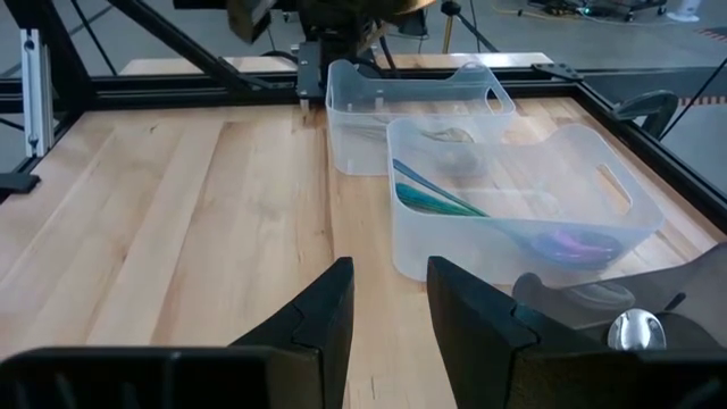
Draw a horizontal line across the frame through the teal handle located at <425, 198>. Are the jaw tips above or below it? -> Below
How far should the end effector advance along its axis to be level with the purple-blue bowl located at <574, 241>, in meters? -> 0.146
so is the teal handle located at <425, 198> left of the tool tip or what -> No
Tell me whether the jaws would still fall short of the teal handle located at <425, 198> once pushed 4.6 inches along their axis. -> Yes
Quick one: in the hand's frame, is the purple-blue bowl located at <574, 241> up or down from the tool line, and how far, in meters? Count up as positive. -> -0.062
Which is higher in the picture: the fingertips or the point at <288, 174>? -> The point at <288, 174>
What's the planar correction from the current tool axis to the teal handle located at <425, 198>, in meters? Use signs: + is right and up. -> (+0.054, -0.070)
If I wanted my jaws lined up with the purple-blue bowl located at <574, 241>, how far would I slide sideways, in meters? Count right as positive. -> +0.144
